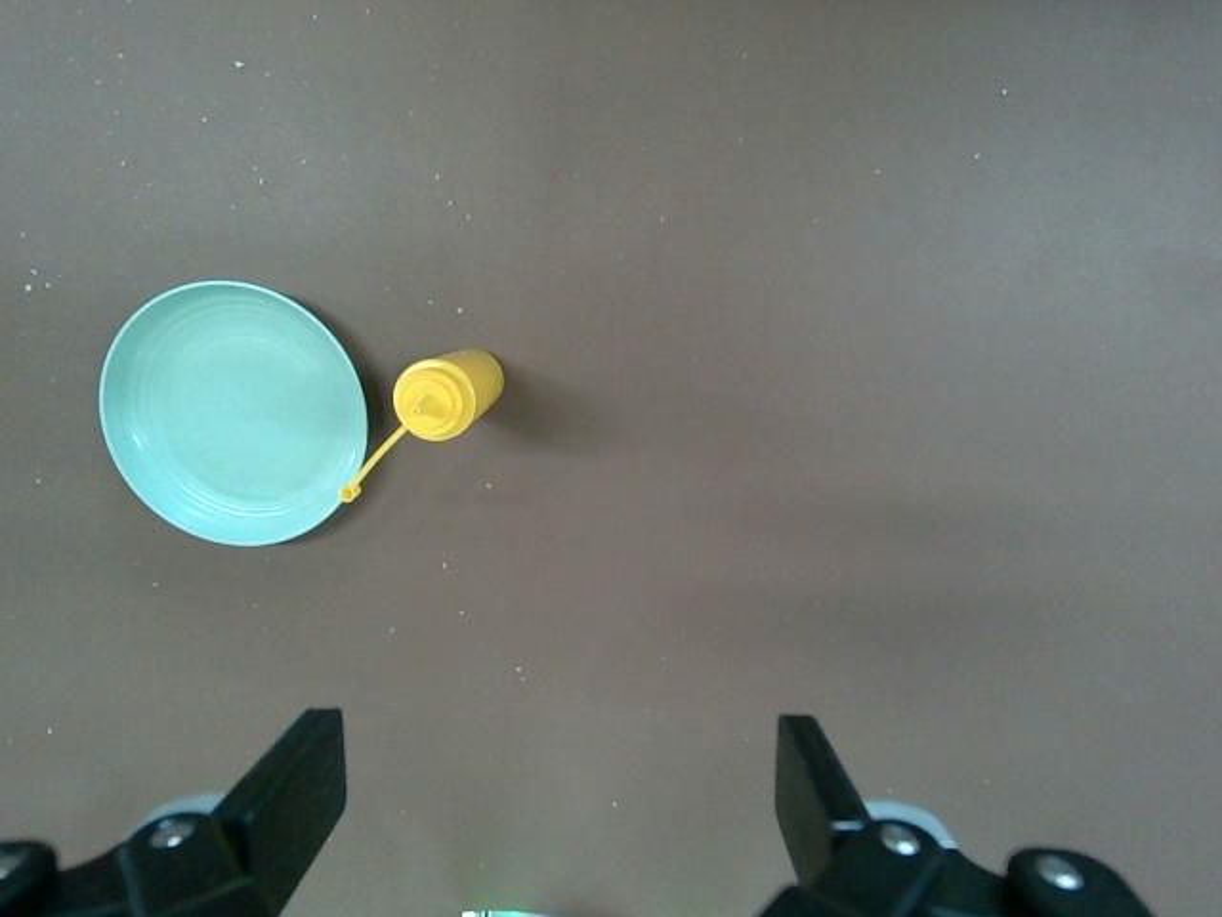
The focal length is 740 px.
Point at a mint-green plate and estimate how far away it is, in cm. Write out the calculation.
Pixel: (231, 411)
Opposite edges: (111, 344), (351, 478)
Size in pixels = sqrt((351 - 111)^2 + (478 - 344)^2) = 275 px
True size ≈ 19.5 cm
Depth = focal length * true size / size in pixels = 740 * 19.5 / 275 = 52.5 cm
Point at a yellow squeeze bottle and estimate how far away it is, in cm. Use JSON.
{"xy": [449, 392], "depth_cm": 41.8}
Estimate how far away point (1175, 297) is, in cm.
55.4
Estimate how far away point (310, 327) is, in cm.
54.2
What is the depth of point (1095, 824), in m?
0.65
